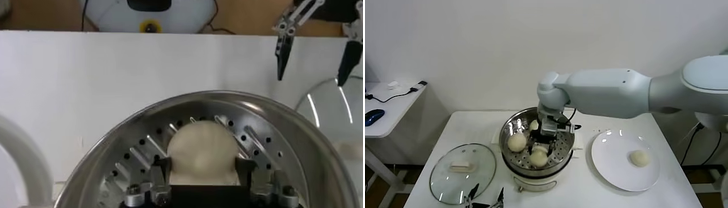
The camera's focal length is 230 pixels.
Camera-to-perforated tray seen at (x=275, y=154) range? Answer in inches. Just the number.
11.3
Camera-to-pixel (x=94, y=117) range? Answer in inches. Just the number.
15.7
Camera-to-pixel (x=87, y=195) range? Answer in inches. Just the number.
9.5
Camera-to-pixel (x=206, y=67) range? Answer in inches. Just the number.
16.8
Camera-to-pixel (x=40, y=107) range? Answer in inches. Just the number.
15.3
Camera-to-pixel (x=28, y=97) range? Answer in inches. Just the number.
15.2
